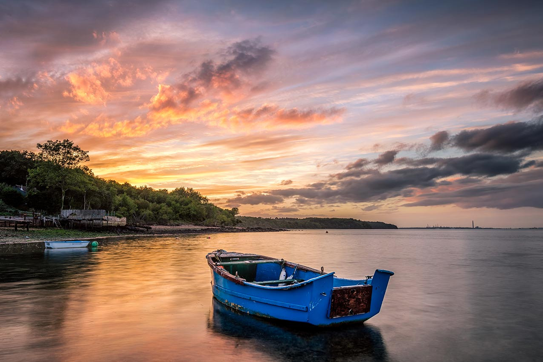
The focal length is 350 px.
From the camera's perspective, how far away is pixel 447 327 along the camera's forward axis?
13745 mm

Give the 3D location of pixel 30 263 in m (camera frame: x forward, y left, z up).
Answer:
(28.26, 19.96, -6.90)

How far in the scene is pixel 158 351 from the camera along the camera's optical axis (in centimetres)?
972

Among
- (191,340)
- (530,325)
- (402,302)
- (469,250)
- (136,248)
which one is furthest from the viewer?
(469,250)

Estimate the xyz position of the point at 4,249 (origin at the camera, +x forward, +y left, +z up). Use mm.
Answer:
(37513, 29522, -7620)

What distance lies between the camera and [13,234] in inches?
1955

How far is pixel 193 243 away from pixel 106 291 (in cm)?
4663

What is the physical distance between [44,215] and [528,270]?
85540mm

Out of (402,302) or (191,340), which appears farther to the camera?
(402,302)

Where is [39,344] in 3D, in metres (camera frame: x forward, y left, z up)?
(9.93, 6.77, -4.78)

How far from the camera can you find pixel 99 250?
43.6 m

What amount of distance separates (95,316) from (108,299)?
3577 mm

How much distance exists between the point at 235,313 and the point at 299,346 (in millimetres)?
4267

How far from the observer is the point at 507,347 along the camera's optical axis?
1130cm

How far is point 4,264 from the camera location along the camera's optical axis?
1068 inches

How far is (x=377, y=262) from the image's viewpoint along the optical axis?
140 ft

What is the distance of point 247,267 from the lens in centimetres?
1753

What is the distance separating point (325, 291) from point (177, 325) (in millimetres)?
5764

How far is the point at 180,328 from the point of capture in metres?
12.2

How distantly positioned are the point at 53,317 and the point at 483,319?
57.4 ft

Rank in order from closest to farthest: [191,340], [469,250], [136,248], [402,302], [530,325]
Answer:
[191,340]
[530,325]
[402,302]
[136,248]
[469,250]

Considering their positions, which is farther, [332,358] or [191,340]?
[191,340]

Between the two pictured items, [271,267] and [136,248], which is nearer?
[271,267]
